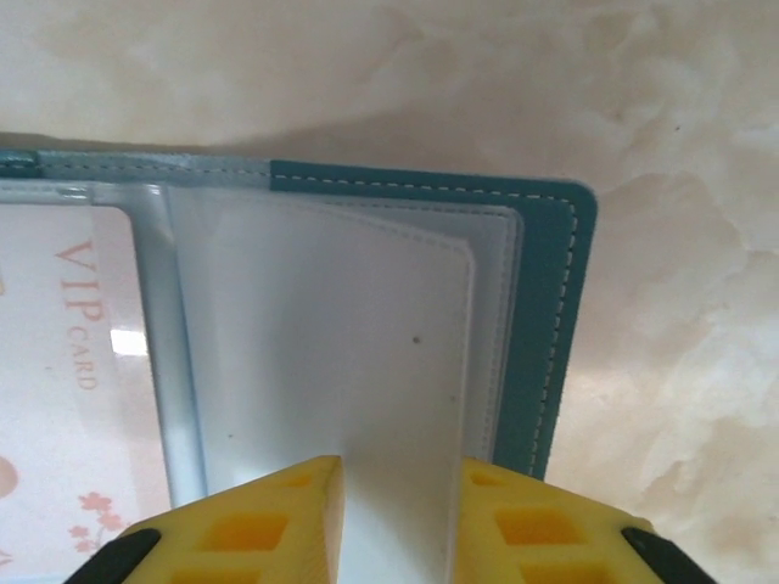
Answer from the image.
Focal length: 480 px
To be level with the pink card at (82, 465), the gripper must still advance 0.008 metres.
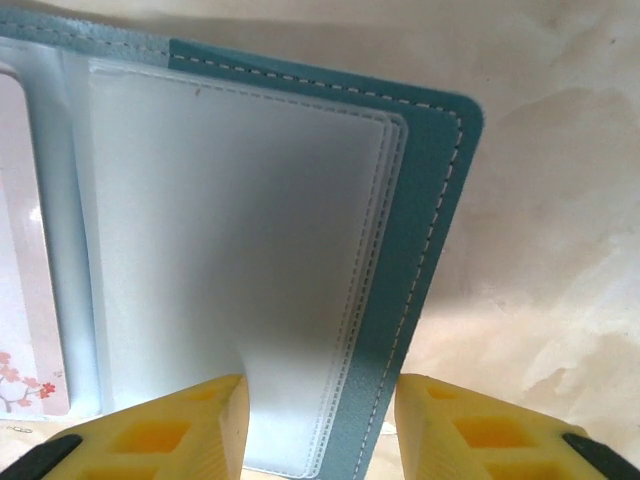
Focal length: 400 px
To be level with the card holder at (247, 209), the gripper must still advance 0.009 metres.
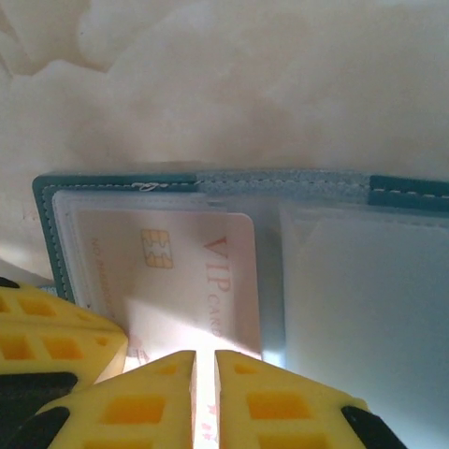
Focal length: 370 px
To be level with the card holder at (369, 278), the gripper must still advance 0.006 metres.
